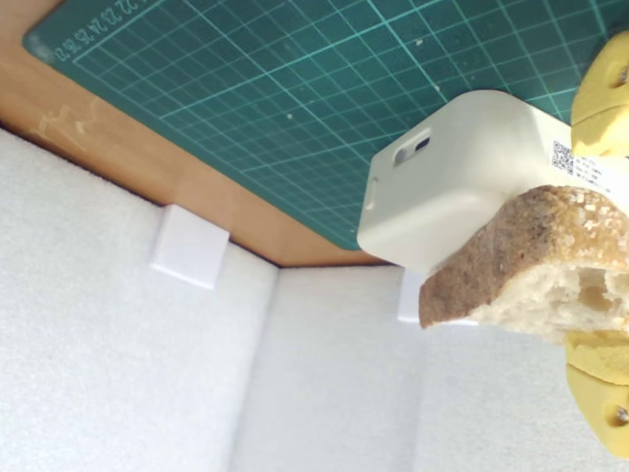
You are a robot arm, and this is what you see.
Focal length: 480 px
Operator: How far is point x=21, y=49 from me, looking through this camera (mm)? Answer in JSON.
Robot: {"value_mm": 290}
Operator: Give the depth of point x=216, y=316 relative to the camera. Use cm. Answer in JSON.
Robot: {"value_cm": 53}
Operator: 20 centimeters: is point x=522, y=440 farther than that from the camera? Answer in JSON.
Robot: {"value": true}
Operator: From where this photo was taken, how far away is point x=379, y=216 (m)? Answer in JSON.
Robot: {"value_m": 0.28}
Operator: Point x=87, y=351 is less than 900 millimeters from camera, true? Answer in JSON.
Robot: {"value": true}
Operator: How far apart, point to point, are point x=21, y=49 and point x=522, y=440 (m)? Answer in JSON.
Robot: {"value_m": 0.43}
